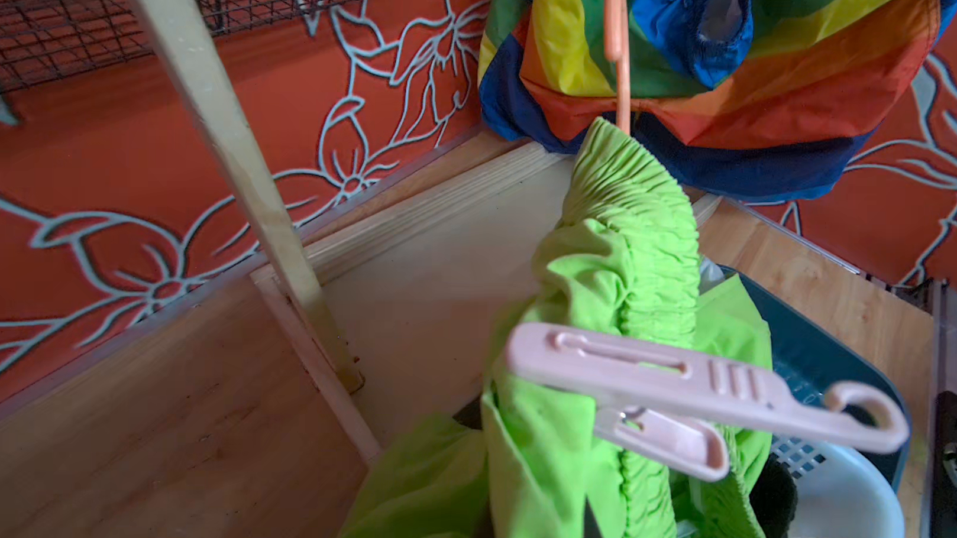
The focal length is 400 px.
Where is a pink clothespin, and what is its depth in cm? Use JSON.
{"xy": [683, 396], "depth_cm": 9.4}
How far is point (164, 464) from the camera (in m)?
0.329
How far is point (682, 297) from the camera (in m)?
0.142
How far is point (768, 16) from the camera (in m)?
0.386
